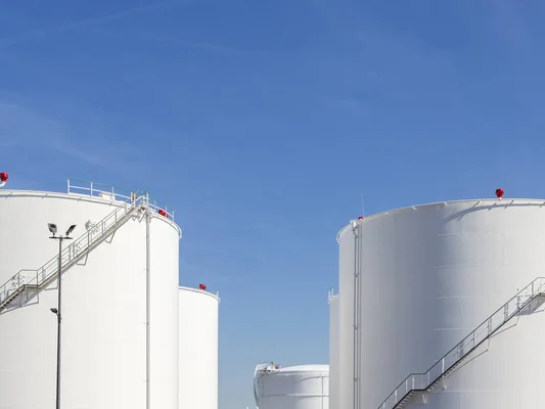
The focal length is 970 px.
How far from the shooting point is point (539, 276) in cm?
3989

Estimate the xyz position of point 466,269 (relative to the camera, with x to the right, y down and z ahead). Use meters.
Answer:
(8.13, 2.72, 40.33)

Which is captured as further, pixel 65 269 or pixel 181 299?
pixel 181 299

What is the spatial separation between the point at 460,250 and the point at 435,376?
5403 mm

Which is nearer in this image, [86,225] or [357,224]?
[86,225]

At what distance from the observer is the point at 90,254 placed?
38387mm

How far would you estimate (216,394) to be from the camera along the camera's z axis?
6423cm

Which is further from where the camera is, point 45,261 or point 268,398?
point 268,398

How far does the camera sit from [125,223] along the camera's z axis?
40.1m

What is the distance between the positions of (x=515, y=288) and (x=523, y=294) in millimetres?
378

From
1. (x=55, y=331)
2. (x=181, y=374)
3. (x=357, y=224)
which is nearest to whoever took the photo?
(x=55, y=331)

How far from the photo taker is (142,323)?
40.4 m

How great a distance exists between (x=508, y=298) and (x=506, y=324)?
110 centimetres

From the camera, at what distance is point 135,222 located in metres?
40.8

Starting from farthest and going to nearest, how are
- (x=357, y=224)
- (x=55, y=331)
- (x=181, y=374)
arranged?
(x=181, y=374)
(x=357, y=224)
(x=55, y=331)

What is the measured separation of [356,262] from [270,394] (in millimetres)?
24219

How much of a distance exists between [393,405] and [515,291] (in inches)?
285

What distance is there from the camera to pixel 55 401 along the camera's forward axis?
36.2 m

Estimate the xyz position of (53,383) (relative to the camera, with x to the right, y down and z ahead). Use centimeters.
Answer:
(-823, 675, 3640)

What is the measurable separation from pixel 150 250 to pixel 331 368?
17.3 meters

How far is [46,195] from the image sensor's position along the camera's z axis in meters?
37.7

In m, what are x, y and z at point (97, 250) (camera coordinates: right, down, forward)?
(-6.99, 1.82, 38.67)

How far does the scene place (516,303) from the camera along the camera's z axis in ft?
130
